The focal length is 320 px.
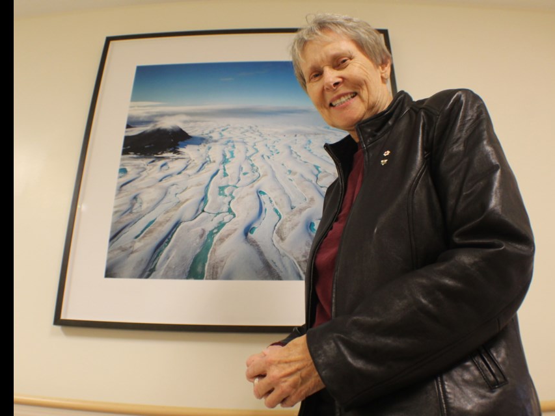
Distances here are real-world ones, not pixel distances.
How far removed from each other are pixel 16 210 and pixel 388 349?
5.33ft

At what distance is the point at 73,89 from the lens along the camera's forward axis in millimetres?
1535

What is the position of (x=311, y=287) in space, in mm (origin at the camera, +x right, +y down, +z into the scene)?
(74, 171, 674)

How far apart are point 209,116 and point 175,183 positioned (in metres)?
0.34

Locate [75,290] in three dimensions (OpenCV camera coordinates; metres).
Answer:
(-0.75, 0.31, 1.21)

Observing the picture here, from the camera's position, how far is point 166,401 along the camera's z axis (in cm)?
108

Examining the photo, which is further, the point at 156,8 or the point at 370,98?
the point at 156,8

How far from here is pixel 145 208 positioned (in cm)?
127

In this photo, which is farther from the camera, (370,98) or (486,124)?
(370,98)

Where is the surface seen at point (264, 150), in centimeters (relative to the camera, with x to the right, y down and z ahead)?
(-5, -24, 132)

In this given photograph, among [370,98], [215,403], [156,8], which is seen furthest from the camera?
[156,8]

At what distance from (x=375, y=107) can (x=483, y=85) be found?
989mm

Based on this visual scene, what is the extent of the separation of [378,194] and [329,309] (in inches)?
9.9

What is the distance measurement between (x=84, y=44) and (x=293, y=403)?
1869mm

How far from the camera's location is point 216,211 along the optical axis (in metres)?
1.24

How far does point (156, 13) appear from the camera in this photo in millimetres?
1613

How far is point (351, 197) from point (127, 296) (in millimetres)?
913

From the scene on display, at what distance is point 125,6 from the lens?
5.42 feet

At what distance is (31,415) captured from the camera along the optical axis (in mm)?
1134

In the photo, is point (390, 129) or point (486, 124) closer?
point (486, 124)

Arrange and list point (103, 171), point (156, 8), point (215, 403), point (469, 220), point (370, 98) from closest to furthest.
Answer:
point (469, 220)
point (370, 98)
point (215, 403)
point (103, 171)
point (156, 8)

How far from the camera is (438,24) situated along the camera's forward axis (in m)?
1.50

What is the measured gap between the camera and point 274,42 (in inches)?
56.6
